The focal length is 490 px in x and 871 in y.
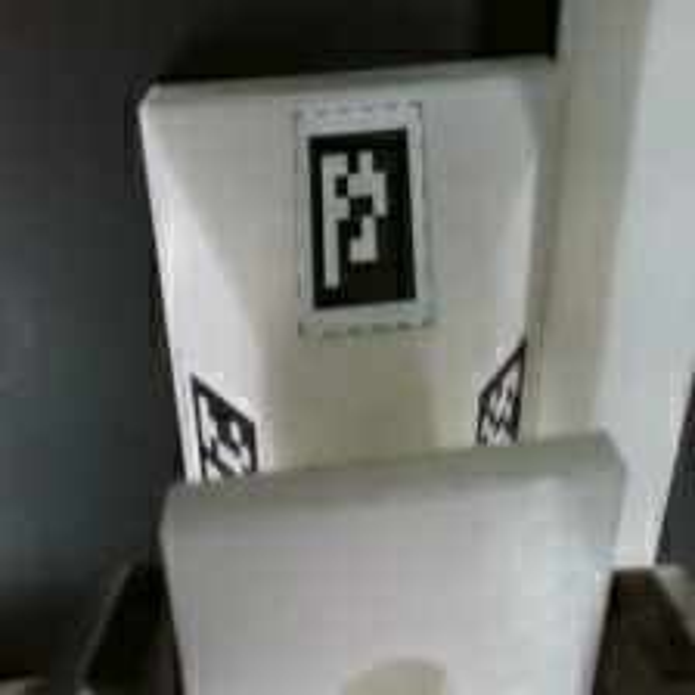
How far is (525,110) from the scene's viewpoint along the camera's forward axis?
0.355ft

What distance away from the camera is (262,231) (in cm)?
10.8

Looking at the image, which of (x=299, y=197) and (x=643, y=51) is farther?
(x=299, y=197)

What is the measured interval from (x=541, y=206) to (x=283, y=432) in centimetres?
6.5

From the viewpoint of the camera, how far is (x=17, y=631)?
136 mm

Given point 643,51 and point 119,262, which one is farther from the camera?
point 119,262

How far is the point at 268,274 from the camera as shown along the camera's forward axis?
0.356 feet

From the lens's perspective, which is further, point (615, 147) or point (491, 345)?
point (491, 345)

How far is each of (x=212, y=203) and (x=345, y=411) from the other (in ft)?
0.127

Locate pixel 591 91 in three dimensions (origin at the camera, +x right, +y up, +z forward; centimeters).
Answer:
(4.8, 2.8, 9.9)

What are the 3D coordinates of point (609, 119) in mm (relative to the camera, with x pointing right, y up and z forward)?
(49, 24, 94)

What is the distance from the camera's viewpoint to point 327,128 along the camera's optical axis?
0.350 ft

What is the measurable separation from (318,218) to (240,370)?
0.084 feet

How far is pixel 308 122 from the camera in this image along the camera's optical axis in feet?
0.347

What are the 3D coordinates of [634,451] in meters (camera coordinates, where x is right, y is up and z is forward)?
(0.059, -0.013, 0.102)

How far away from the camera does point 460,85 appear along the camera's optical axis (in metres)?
0.106

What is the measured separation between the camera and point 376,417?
0.334 ft

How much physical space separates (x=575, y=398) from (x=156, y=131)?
9.6 cm

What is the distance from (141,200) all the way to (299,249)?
0.115 ft

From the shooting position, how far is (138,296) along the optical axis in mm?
113

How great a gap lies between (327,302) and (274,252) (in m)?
0.013
